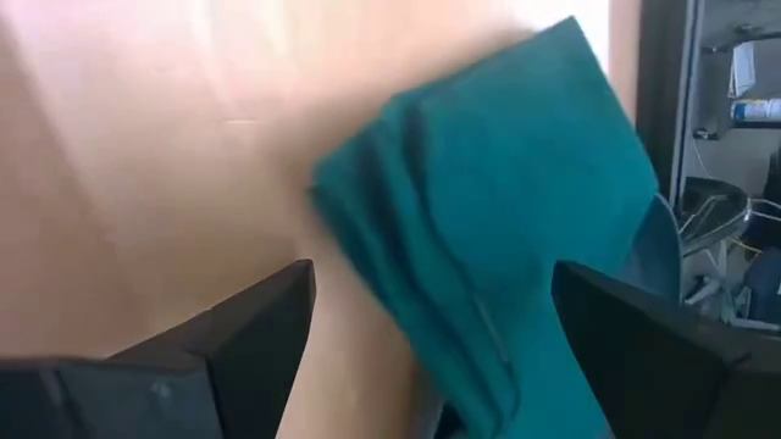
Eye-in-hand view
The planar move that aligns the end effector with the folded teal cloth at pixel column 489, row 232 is 0.023 m to the right and 0.005 m up.
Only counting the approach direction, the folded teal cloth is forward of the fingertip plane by 0.024 m.
